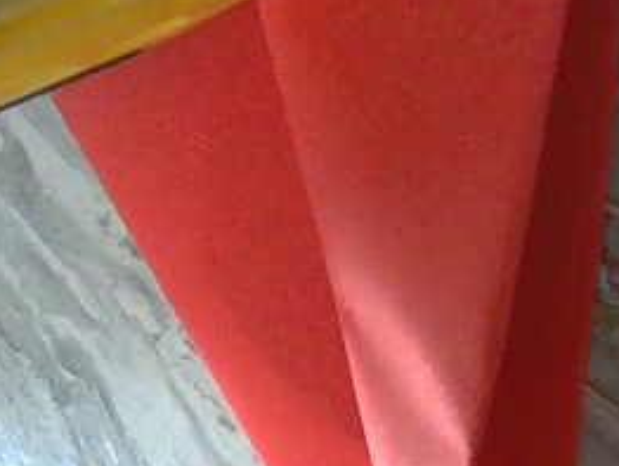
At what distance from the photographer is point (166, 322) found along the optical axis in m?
0.130

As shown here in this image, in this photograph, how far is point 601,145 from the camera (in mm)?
87

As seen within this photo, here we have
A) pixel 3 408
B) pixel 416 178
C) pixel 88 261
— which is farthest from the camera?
pixel 3 408

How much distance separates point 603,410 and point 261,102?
0.166 feet

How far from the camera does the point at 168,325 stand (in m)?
0.130

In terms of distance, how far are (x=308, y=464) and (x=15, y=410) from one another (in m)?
0.067

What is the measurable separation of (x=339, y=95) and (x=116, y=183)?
0.135ft

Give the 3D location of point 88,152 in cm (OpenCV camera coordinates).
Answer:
(-3.2, -1.2, 13.0)

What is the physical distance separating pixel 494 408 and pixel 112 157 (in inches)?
2.45

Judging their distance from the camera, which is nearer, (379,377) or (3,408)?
(379,377)

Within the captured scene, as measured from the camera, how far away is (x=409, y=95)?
0.096 metres

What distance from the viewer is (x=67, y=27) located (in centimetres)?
5.9

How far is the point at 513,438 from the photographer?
97mm

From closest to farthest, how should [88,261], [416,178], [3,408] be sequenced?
1. [416,178]
2. [88,261]
3. [3,408]

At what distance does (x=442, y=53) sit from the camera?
0.093m

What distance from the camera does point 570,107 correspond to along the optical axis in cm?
8.8

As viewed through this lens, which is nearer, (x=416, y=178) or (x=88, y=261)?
(x=416, y=178)

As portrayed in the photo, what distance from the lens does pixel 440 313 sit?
99mm

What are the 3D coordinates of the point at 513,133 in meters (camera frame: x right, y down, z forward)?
(0.019, -0.009, 0.091)

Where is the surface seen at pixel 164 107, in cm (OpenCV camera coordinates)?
(-1.9, -1.6, 11.9)

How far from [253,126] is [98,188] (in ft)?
0.110
